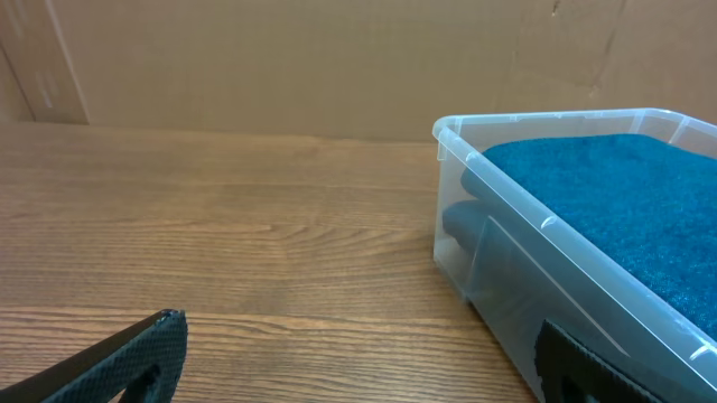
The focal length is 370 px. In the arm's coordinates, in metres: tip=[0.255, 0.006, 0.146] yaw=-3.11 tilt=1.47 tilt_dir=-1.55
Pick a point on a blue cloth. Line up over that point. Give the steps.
Blue cloth: pixel (627, 190)
Going straight down, the gripper lands: below the image
Error right in the image ≈ 0.181 m
Error up in the image ≈ 0.143 m
Image right, in the arm's axes = (cos(yaw), sin(yaw)) = (cos(-3.11), sin(-3.11)) = (-1.000, -0.032)
Image up, in the arm's axes = (-sin(yaw), cos(yaw)) = (0.032, -1.000)
Move = error right × image right + error up × image up = 0.181 × (-1.000, -0.032) + 0.143 × (0.032, -1.000) = (-0.176, -0.149) m
Target = tip + move = (0.255, 0.006) + (-0.176, -0.149) = (0.079, -0.143) m
Distance to move = √((-0.176)² + (-0.149)²) = 0.231 m
Lined up already (within 0.02 m)? 0.231 ≥ 0.02, so no
